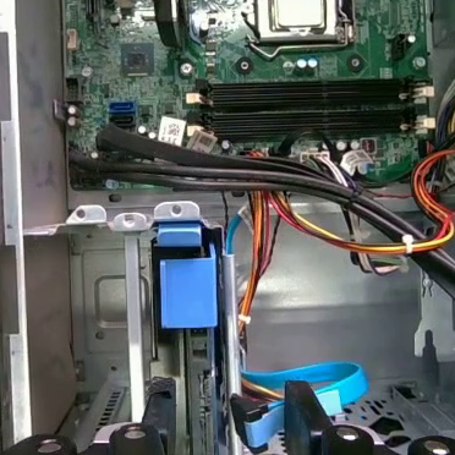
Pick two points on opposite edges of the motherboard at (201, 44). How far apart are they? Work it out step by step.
Actual size ≈ 24.2 cm
Endpoints: (65, 44), (426, 44)
Apparent size = 426 − 65 = 361 px
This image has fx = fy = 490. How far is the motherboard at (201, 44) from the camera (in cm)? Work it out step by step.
Depth = focal length × actual size ÷ apparent size = 490 × 24.2 ÷ 361 = 32.8 cm
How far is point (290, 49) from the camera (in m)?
0.323
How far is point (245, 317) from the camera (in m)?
0.274
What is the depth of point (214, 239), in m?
0.193
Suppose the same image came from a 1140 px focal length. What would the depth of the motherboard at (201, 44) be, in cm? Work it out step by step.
Depth = focal length × actual size ÷ apparent size = 1140 × 24.2 ÷ 361 = 76.4 cm
